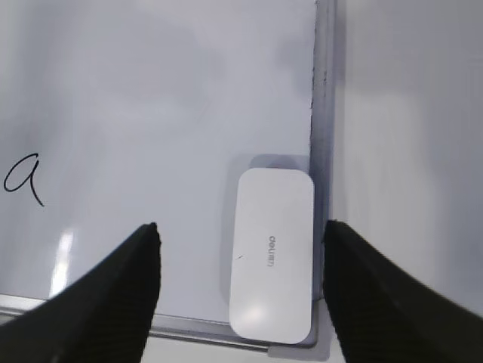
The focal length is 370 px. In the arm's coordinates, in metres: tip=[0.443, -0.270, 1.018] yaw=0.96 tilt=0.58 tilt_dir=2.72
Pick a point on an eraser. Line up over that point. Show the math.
Eraser: at (272, 253)
Spot straight below the gripper: (262, 231)
Offset right in the image ≈ 0.008 m
Offset up in the image ≈ -0.016 m
Image right, in the arm's axes = (cos(yaw), sin(yaw)) = (cos(0.96), sin(0.96)) = (0.574, 0.819)
Image up, in the arm's axes = (-sin(yaw), cos(yaw)) = (-0.819, 0.574)
Move = offset right · image right + offset up · image up = 0.008 · (0.574, 0.819) + (-0.016) · (-0.819, 0.574) = (0.018, -0.003) m
Goal = tip + move = (0.443, -0.270) + (0.018, -0.003) = (0.461, -0.273) m
Distance to move = √(0.018² + (-0.003)²) = 0.018 m
Lined up before moving (within 0.02 m)? 0.018 < 0.02, so yes
